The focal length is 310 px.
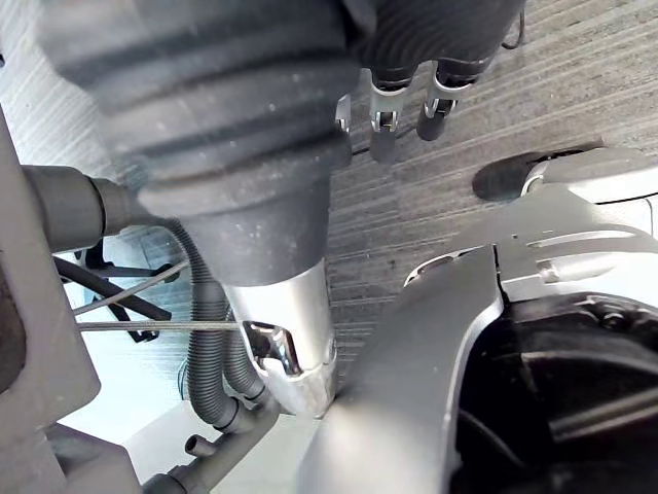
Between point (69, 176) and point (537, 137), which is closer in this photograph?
point (69, 176)

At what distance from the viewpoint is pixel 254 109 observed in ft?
0.119

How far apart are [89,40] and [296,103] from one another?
0.022 metres

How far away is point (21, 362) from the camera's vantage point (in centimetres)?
21.5

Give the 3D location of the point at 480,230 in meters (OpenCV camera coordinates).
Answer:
(0.069, -0.012, 0.136)

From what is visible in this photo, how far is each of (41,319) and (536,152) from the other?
0.658 meters

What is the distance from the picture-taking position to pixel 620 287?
0.229 feet

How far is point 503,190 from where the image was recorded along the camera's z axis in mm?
518

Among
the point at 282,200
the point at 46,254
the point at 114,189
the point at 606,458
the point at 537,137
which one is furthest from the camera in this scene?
the point at 537,137

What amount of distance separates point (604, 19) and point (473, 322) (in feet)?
2.148

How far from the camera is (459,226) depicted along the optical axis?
0.585 meters

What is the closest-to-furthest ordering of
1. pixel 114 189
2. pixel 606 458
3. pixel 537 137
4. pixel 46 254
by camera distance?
pixel 606 458, pixel 46 254, pixel 114 189, pixel 537 137

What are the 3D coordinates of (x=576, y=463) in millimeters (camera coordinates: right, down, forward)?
(55, 44, 67)

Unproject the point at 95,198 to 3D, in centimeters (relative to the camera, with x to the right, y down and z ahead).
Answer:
(-23.9, -6.4, 33.1)

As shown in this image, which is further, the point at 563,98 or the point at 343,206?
the point at 343,206

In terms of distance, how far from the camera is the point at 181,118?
3.4cm

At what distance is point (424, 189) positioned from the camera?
1.980 feet

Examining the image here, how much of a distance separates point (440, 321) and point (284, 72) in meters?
0.056

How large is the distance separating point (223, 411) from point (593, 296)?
569mm

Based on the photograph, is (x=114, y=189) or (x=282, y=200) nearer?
(x=282, y=200)

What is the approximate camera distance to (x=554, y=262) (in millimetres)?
75

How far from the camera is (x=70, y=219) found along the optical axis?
303mm
